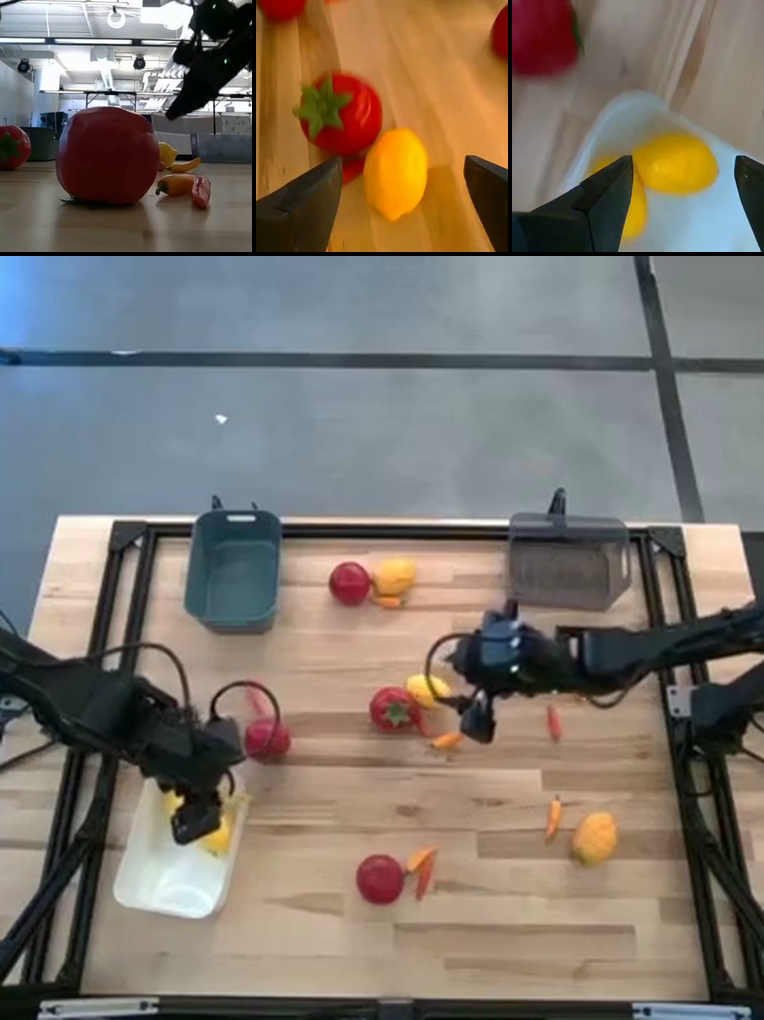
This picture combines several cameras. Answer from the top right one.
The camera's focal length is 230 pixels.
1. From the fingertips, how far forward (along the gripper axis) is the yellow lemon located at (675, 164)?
54 millimeters
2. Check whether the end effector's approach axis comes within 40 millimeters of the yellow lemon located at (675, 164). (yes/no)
yes
